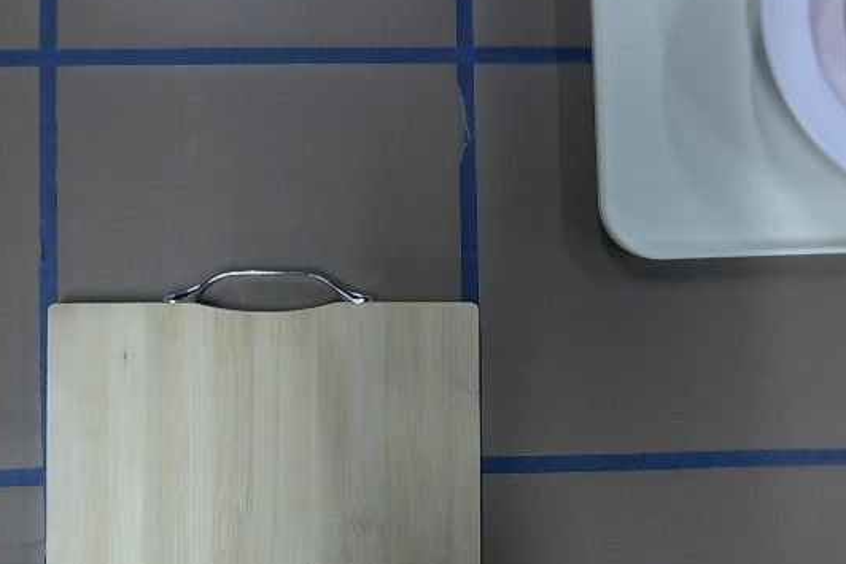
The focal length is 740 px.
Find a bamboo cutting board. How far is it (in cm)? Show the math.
Location: (279, 461)
Opposite edges: (46, 509), (477, 509)
Span in pixels = 477 − 46 = 431 px
Real span ≈ 24.2 cm
Depth = focal length × real span ÷ span in pixels = 740 × 24.2 ÷ 431 = 41.5 cm
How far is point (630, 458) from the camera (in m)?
0.429
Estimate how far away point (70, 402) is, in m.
0.413
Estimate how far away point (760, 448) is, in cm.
42.9
